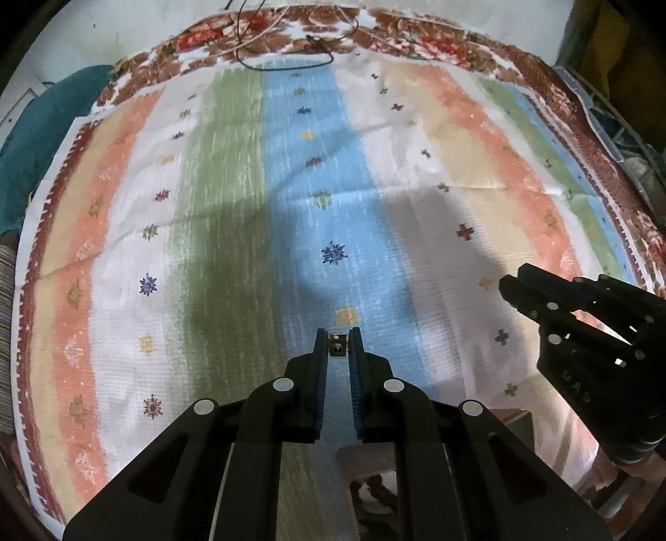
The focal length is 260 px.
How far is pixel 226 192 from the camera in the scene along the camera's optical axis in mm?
247

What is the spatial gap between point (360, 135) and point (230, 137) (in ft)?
0.55

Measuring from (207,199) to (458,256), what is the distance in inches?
10.59

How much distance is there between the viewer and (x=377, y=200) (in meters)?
0.25

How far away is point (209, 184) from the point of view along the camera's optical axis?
250 millimetres

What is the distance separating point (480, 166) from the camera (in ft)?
0.96

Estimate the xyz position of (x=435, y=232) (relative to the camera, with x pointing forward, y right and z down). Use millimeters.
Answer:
(244, 99, -42)

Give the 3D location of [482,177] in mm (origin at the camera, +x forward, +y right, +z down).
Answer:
(284, 192, -129)

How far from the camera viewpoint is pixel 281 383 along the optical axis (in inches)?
3.11

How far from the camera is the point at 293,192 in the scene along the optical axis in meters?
0.25

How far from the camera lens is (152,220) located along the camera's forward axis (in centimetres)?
22.6

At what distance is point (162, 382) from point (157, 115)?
42.8cm

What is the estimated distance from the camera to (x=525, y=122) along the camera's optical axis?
15.54 inches

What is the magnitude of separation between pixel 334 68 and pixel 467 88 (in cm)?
30.1

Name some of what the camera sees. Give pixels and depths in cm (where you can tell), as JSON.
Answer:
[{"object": "black cord", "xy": [287, 68]}, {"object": "striped cloth", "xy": [233, 217], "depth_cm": 23.7}, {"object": "yellow motif", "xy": [348, 317], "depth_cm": 21.0}, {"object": "teal cushion", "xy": [33, 137]}, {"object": "small ring", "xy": [336, 344]}]

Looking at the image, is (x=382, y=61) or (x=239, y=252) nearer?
(x=239, y=252)

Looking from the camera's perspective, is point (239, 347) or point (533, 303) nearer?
point (533, 303)

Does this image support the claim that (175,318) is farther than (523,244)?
No
